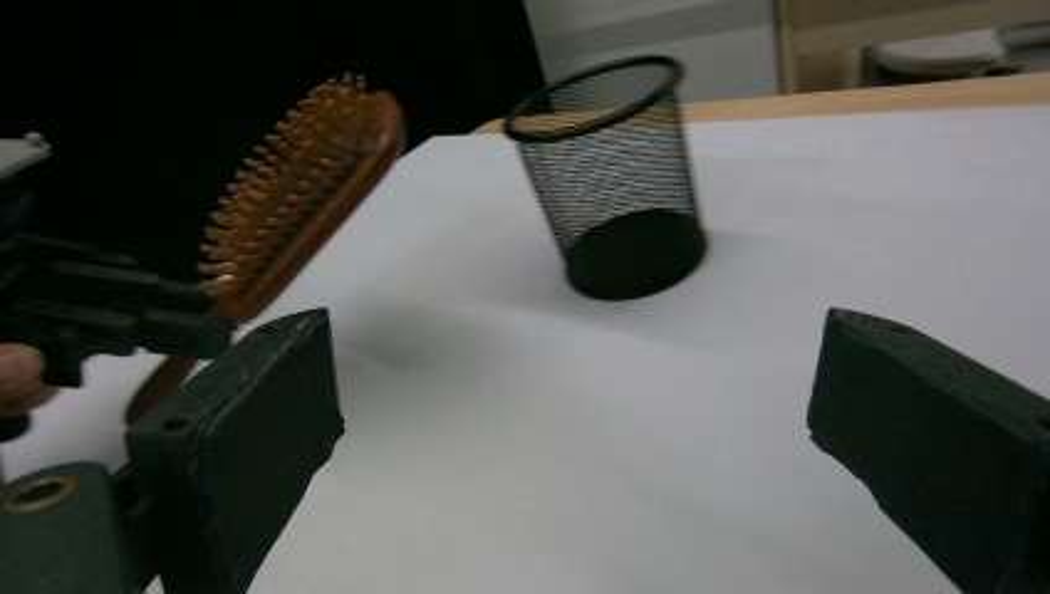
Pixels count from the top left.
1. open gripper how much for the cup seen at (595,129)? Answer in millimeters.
76 mm
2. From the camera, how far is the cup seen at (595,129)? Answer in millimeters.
230 mm
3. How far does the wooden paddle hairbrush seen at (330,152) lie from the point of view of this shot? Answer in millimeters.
262 mm
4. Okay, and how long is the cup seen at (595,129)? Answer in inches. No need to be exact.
5 in
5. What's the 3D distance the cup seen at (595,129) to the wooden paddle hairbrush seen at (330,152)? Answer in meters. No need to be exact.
0.13 m
